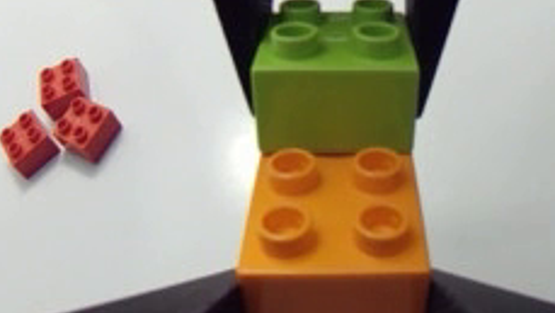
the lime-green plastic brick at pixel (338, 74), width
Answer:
1.2 inches
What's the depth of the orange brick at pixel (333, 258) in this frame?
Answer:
3.5 inches
